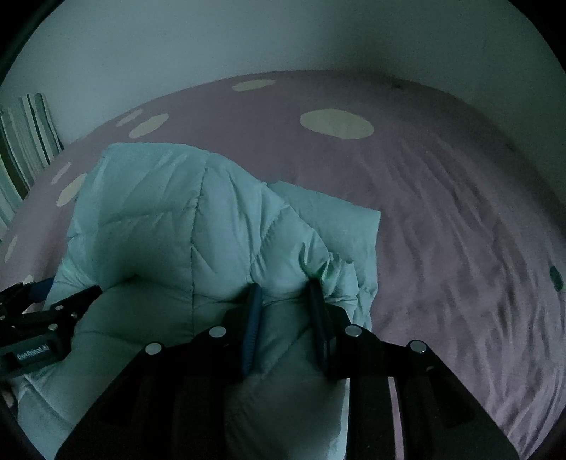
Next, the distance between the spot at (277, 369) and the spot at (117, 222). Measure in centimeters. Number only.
12.5
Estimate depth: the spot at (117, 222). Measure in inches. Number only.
4.3
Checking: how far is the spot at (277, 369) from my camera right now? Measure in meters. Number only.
0.080
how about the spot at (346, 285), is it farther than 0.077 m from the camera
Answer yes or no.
Yes
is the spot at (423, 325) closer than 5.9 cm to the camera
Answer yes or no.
No
